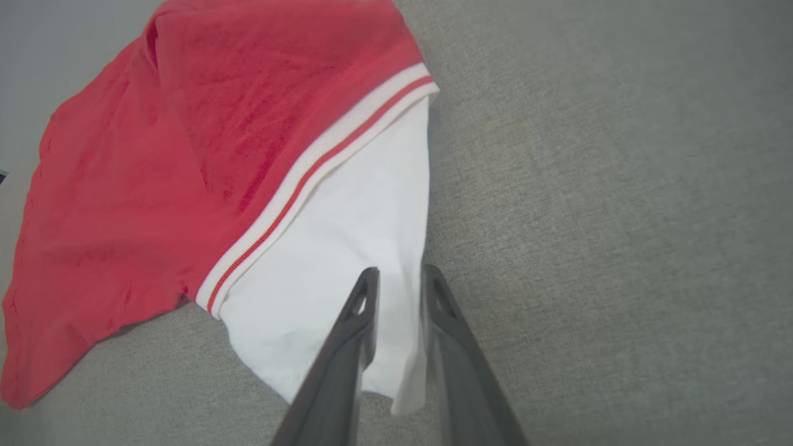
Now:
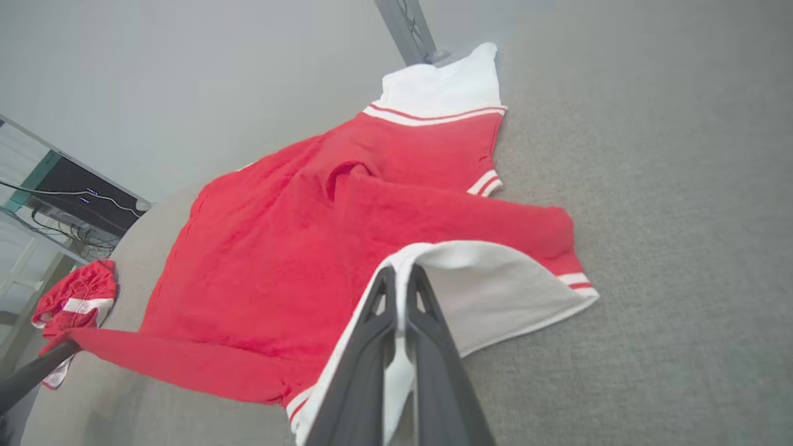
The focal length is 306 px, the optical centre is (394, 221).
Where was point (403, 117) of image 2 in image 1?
out of view
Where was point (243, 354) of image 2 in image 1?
[102, 262]
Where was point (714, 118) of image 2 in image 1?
out of view
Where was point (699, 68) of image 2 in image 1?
out of view
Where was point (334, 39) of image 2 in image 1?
out of view
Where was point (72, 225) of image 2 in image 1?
out of view
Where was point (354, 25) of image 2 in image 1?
out of view
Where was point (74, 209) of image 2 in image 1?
out of view
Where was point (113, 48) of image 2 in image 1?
out of view
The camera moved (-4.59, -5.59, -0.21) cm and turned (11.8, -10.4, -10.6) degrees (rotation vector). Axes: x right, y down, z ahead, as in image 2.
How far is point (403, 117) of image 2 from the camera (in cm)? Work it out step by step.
Same point in image 1: out of view, so can't triangulate
Estimated depth: about 28.7 cm
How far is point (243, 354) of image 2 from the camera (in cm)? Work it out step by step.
Same point in image 1: (102, 262)
Lens distortion: too large to triangulate
Estimated depth: about 20.5 cm
